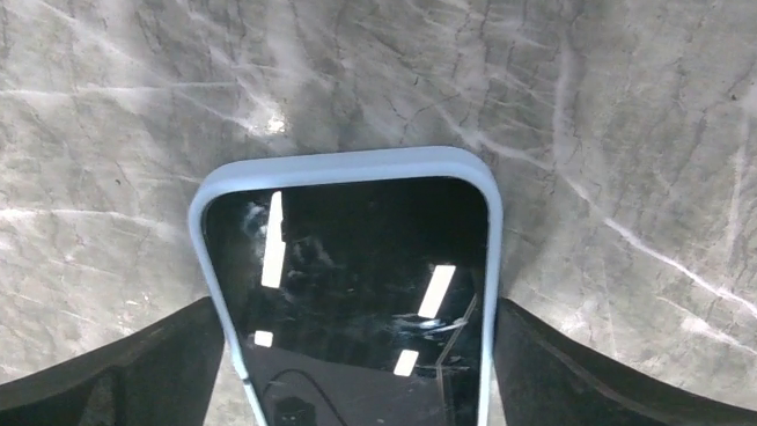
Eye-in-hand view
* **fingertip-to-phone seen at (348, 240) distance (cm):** 3.1
